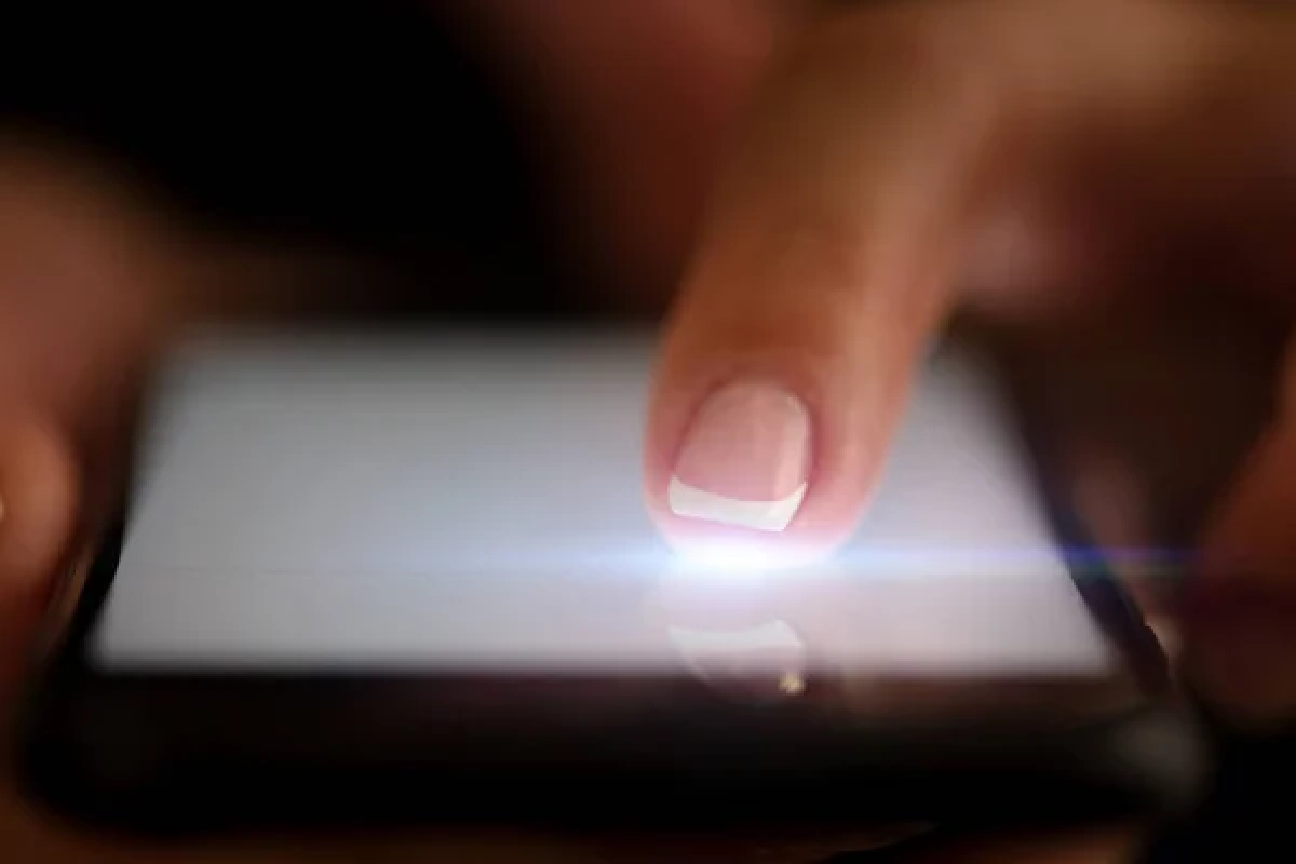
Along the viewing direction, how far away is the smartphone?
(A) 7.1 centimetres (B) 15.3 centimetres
B
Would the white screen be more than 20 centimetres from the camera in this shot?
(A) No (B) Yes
A
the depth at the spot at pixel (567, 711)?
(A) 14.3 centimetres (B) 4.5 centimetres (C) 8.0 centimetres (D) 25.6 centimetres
A
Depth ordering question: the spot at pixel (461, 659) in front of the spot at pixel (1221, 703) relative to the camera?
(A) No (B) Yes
B
